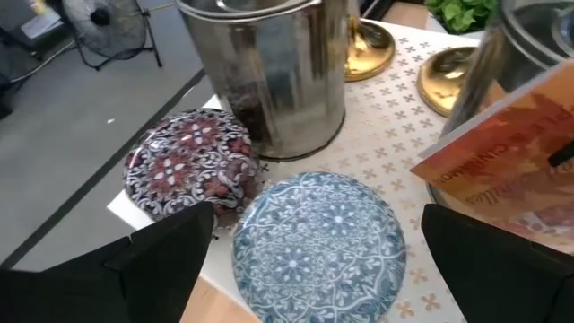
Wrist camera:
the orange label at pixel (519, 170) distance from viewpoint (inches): 3
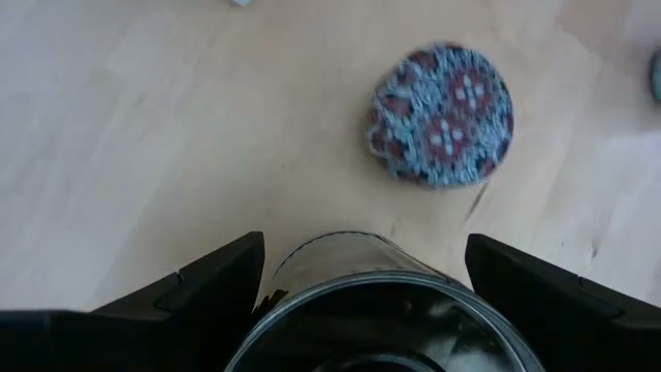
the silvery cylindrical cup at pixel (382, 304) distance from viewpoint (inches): 3
